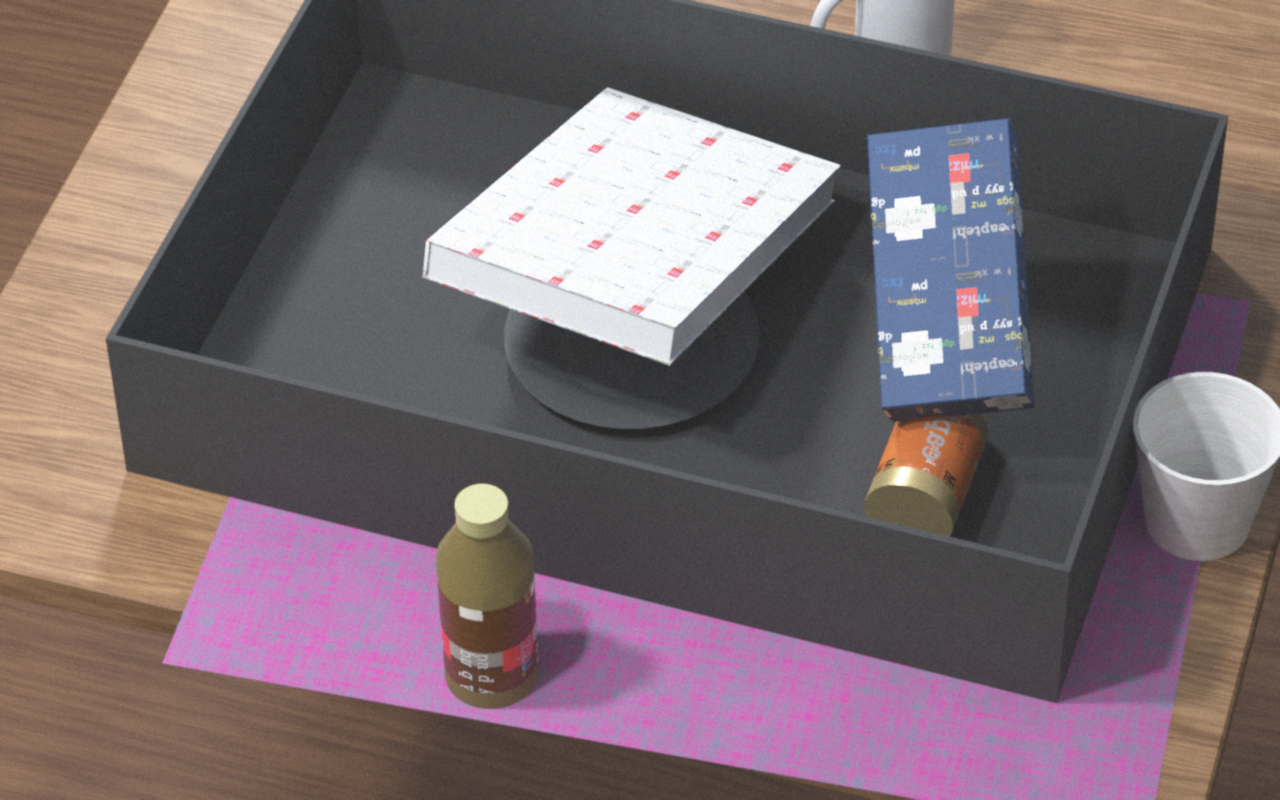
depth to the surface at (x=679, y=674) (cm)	243
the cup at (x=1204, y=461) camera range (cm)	252
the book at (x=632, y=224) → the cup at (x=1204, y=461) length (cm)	38
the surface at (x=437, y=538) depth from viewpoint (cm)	250
